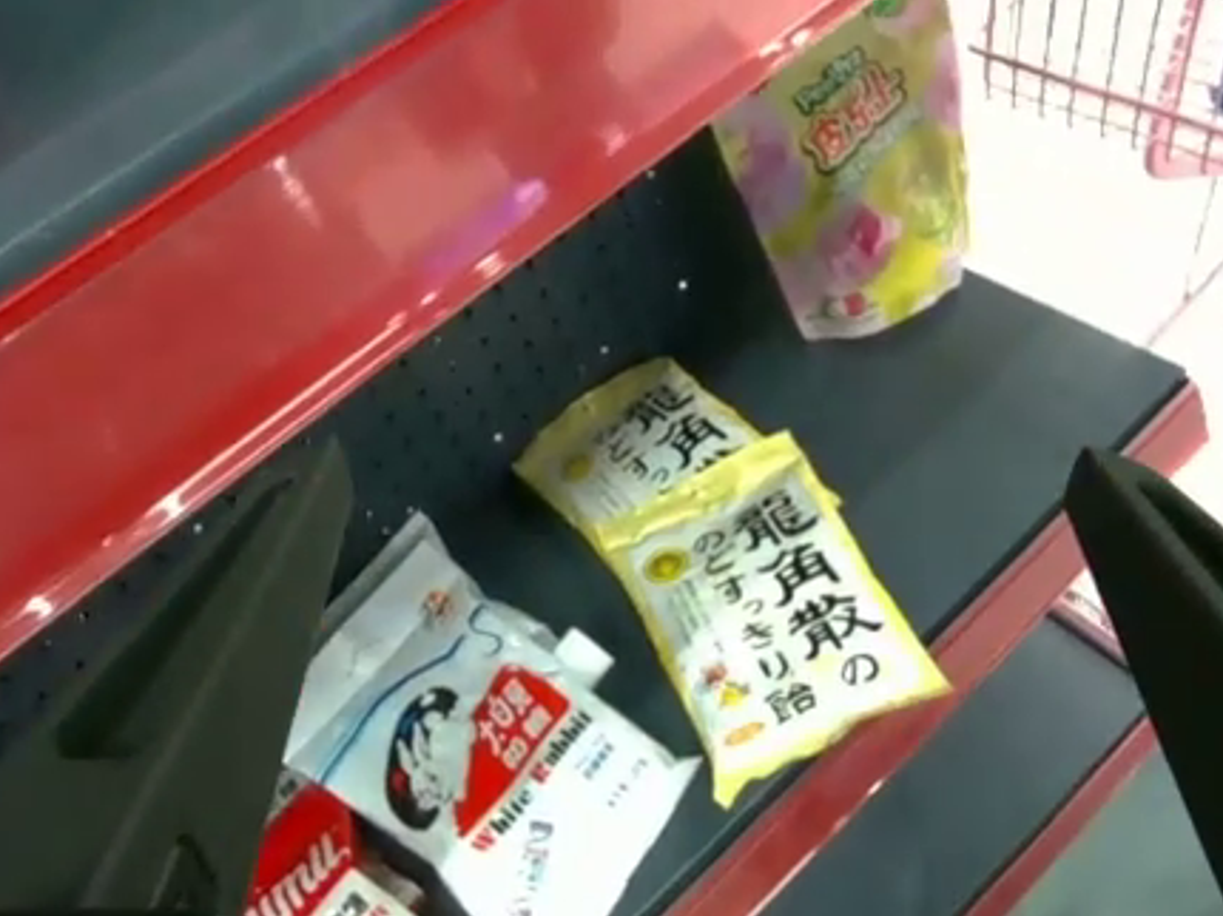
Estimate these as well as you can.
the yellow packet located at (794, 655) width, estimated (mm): 124
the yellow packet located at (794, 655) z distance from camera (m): 0.498
